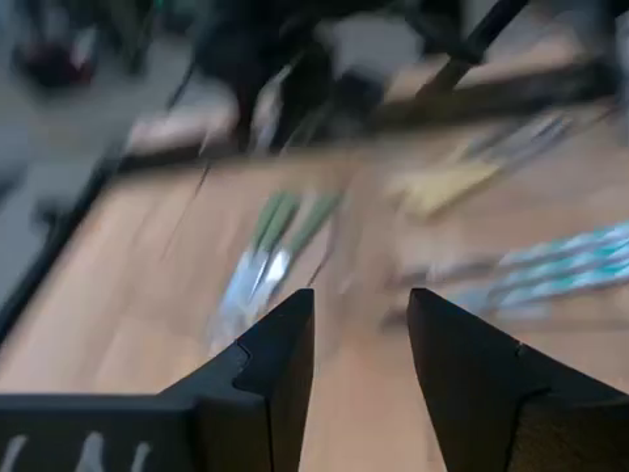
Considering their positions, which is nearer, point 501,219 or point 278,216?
point 501,219

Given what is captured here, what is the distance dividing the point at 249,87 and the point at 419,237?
9.51 inches

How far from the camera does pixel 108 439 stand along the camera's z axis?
0.037 m

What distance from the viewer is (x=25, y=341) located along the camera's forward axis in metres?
0.504

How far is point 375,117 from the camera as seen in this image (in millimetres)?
604

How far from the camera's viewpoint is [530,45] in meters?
0.573

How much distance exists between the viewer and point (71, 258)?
0.589 metres

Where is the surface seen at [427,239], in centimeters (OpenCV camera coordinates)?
(11.6, 0.3, 43.1)

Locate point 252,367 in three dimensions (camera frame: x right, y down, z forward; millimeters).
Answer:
(-10, 21, 66)

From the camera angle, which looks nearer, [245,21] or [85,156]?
[245,21]

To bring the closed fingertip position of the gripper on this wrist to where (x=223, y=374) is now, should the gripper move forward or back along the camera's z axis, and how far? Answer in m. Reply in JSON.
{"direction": "back", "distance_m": 0.045}

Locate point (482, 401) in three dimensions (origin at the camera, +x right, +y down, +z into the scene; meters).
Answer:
(0.028, 0.027, 0.069)

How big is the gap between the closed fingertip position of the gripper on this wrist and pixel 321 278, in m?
0.331

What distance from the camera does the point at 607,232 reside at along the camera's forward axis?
368mm

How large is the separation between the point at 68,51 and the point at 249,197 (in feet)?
12.152

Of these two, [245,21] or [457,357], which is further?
[245,21]

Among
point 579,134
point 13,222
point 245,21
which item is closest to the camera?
point 245,21

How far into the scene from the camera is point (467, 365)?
2.91 inches

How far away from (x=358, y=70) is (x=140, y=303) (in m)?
0.354

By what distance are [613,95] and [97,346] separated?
2.129 ft

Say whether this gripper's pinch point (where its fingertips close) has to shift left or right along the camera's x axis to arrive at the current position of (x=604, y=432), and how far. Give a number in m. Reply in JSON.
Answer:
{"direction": "right", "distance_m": 0.017}

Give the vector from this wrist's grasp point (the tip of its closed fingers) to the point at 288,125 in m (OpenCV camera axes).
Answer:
(-0.033, -0.108, 0.231)

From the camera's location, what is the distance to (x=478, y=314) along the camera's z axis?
1.177 ft

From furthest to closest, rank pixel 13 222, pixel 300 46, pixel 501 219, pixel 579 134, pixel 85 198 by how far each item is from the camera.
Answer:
pixel 13 222 > pixel 85 198 > pixel 579 134 > pixel 501 219 > pixel 300 46

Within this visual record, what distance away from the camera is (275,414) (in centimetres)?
6.4

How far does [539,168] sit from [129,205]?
55.4 cm

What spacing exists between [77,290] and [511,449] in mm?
581
